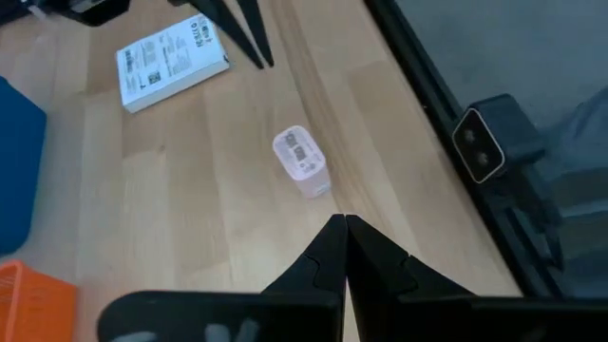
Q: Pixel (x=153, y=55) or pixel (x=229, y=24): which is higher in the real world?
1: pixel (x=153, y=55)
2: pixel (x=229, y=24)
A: 2
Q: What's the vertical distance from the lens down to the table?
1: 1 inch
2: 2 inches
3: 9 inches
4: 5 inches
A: 3
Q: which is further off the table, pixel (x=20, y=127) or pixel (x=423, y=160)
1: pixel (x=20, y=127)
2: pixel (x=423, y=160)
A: 1
